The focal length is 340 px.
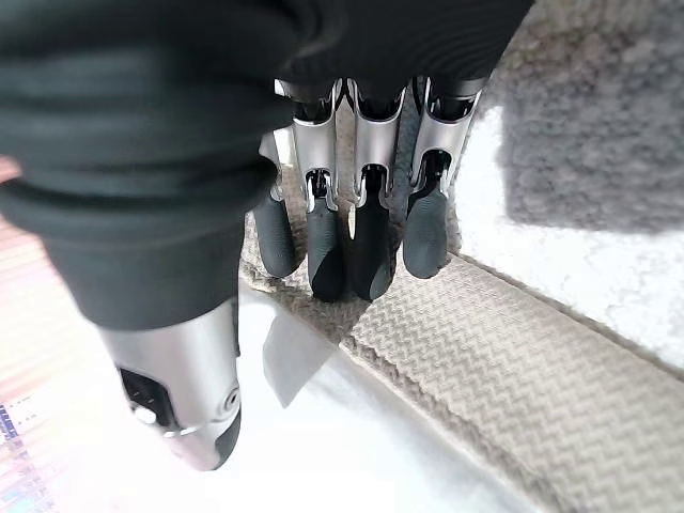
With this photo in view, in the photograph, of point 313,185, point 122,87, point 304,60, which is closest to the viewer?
point 122,87

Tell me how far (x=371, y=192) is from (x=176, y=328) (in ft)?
0.283

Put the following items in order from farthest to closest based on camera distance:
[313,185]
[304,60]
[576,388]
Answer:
[313,185], [576,388], [304,60]

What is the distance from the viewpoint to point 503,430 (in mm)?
92

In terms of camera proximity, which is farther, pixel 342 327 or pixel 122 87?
pixel 342 327

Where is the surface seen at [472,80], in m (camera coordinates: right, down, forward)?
(0.035, -0.046, 0.081)

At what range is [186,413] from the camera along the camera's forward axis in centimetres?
7.0

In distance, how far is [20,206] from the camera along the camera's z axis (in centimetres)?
4.6

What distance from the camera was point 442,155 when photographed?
0.368 ft

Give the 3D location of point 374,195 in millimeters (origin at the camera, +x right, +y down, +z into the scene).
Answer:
(18, -29, 124)

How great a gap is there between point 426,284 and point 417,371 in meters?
0.034

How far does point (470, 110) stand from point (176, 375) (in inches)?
3.97

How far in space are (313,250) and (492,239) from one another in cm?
6.7

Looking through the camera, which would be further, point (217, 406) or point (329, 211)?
point (329, 211)

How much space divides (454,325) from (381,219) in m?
0.045

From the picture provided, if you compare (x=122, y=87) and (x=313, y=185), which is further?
(x=313, y=185)

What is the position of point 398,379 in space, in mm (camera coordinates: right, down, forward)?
(22, 33, 104)

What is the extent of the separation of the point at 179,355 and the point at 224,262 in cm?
2.0

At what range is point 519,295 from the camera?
0.369 ft

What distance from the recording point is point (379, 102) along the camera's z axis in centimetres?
10.4

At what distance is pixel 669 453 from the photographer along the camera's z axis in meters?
0.086

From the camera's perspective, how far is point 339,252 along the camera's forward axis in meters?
0.129

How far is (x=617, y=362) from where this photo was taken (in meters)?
0.100
